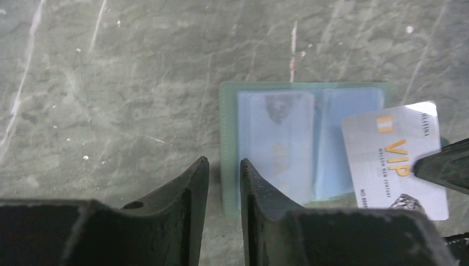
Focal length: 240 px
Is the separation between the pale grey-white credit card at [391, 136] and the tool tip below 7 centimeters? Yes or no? No.
